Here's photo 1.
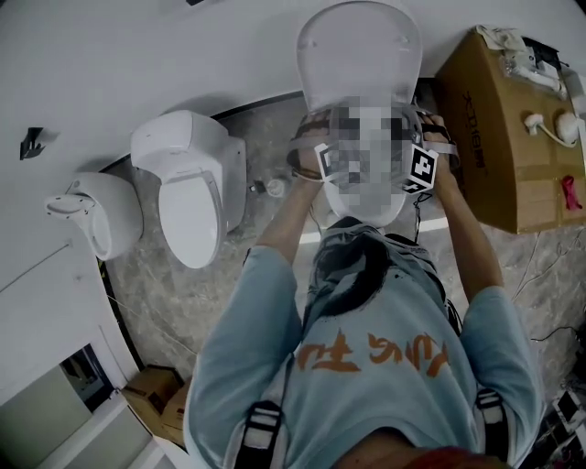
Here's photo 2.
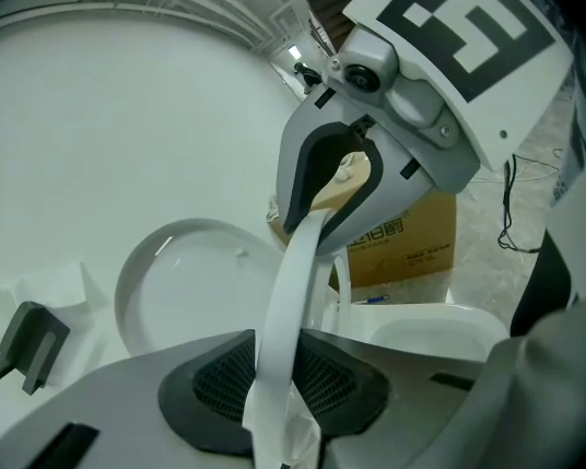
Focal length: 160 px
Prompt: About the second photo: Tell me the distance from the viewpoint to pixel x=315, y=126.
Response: 102 mm

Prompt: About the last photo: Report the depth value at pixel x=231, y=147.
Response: 771 mm

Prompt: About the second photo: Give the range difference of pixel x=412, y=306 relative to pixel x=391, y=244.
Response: -336 mm

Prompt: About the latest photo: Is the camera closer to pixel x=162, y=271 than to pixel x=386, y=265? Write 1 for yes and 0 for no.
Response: 1

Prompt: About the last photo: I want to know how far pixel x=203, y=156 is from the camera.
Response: 605 mm

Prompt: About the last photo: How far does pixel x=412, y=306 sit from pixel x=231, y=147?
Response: 990 mm

